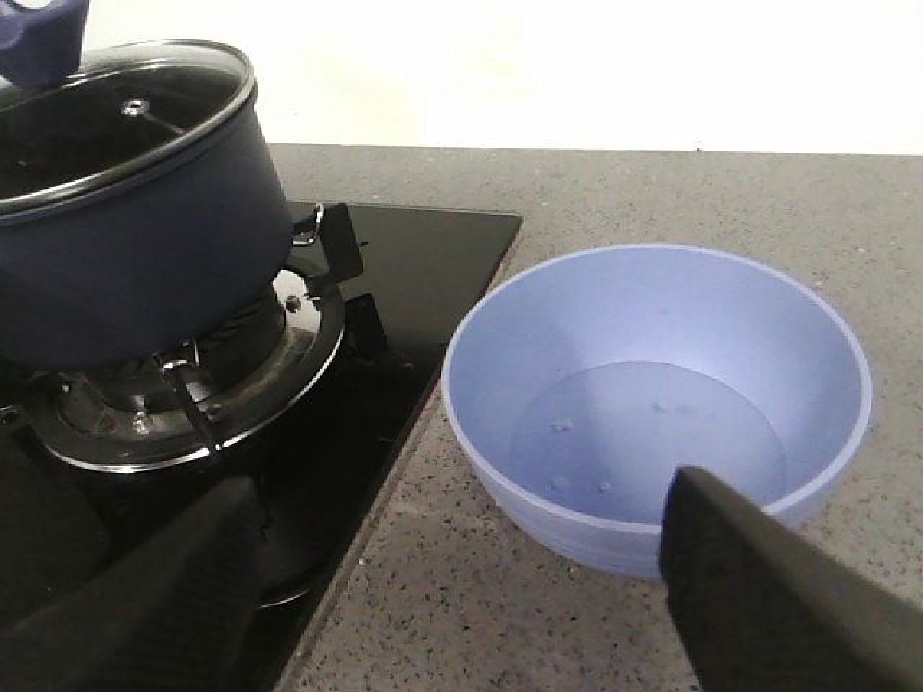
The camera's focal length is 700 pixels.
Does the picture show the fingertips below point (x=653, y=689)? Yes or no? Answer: No.
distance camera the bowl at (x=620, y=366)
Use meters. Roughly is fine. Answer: 0.34 meters.
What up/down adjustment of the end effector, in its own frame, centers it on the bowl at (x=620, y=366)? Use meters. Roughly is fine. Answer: Down: 0.06 meters.
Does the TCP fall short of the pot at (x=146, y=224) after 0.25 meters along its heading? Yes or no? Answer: No.
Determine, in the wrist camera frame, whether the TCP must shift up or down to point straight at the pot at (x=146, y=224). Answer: Up.
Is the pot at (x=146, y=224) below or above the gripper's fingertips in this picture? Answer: Above.
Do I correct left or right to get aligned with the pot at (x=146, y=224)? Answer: Left.
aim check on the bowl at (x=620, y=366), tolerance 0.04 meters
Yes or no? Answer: No.
